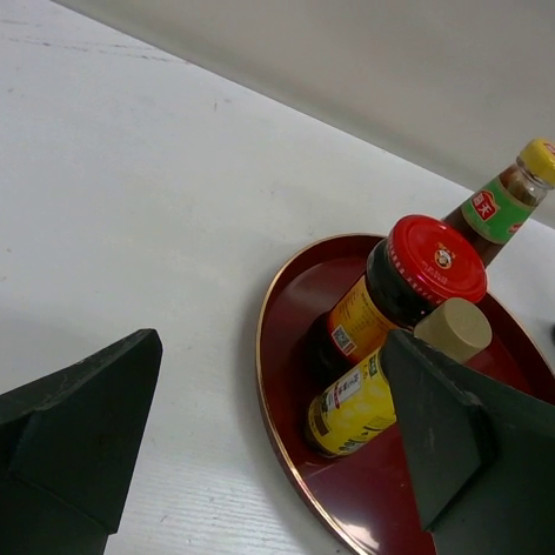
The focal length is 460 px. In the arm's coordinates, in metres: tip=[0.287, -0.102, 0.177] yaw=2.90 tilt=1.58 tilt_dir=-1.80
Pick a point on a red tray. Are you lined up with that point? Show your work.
Red tray: pixel (358, 493)
Where the gripper would land if lowered straight down: (158, 486)
Error right in the picture ≈ 0.131 m
Error up in the picture ≈ 0.011 m
Picture right, in the arm's axes = (cos(yaw), sin(yaw)) = (cos(2.90), sin(2.90)) = (-0.971, 0.239)
Picture up, in the arm's axes = (-sin(yaw), cos(yaw)) = (-0.239, -0.971)
Move = error right × picture right + error up × picture up = 0.131 × (-0.971, 0.239) + 0.011 × (-0.239, -0.971) = (-0.130, 0.021) m
New position = tip + move = (0.287, -0.102) + (-0.130, 0.021) = (0.157, -0.081) m
Length of the move = √((-0.130)² + 0.021²) = 0.132 m
Lined up (within 0.02 m)? 0.132 ≥ 0.02, so no
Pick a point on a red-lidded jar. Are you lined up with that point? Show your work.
Red-lidded jar: pixel (423, 265)
Where the gripper would land if lowered straight down: (158, 486)
Error right in the picture ≈ 0.100 m
Error up in the picture ≈ 0.093 m
Picture right, in the arm's axes = (cos(yaw), sin(yaw)) = (cos(2.90), sin(2.90)) = (-0.971, 0.239)
Picture up, in the arm's axes = (-sin(yaw), cos(yaw)) = (-0.239, -0.971)
Move = error right × picture right + error up × picture up = 0.100 × (-0.971, 0.239) + 0.093 × (-0.239, -0.971) = (-0.119, -0.066) m
New position = tip + move = (0.287, -0.102) + (-0.119, -0.066) = (0.168, -0.168) m
Length of the move = √((-0.119)² + (-0.066)²) = 0.136 m
Lined up (within 0.02 m)? 0.136 ≥ 0.02, so no
